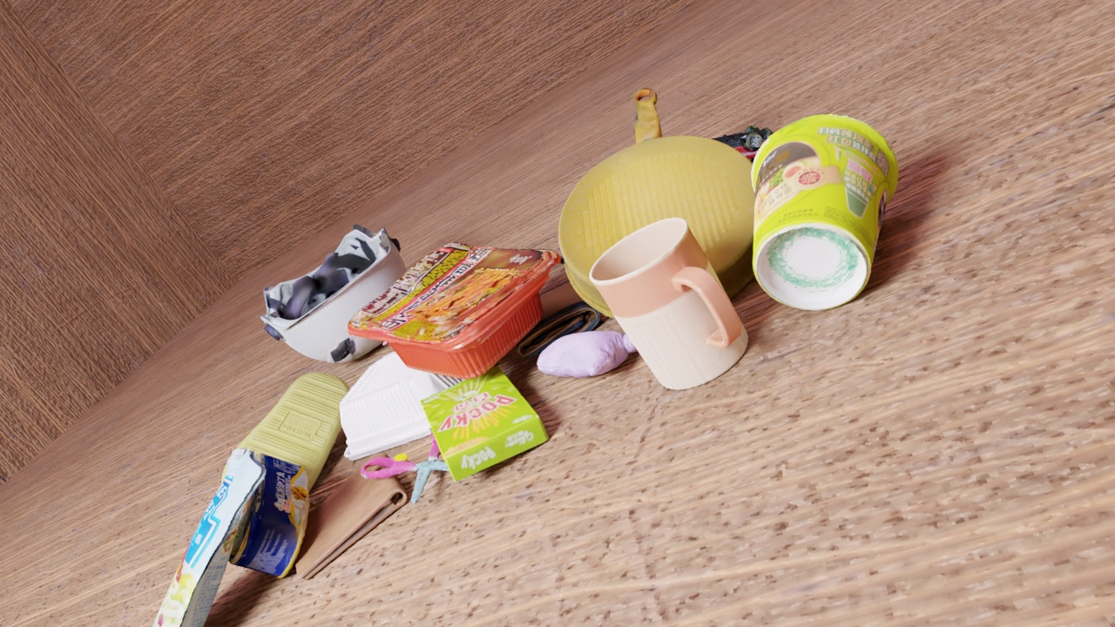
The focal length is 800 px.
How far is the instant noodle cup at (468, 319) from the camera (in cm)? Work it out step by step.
Opposite edges: (408, 366), (548, 250)
Actual size ≈ 17.9 cm
Size in pixels = √((548 - 408)² + (366 - 250)²) = 182 px
Depth = focal length · actual size / size in pixels = 800 · 17.9 / 182 = 78.7 cm
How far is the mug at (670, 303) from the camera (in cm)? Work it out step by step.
Opposite edges: (630, 233), (714, 379)
Actual size ≈ 12.4 cm
Size in pixels = √((714 - 630)² + (379 - 233)²) = 168 px
Depth = focal length · actual size / size in pixels = 800 · 12.4 / 168 = 59.0 cm
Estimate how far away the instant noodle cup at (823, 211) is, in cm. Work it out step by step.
Opposite edges: (823, 114), (823, 309)
Actual size ≈ 14.7 cm
Size in pixels = 309 - 114 = 195 px
Depth = focal length · actual size / size in pixels = 800 · 14.7 / 195 = 60.3 cm
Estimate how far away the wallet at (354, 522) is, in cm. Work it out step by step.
Opposite edges: (295, 567), (400, 484)
Actual size ≈ 12.4 cm
Size in pixels = √((400 - 295)² + (567 - 484)²) = 134 px
Depth = focal length · actual size / size in pixels = 800 · 12.4 / 134 = 74.0 cm
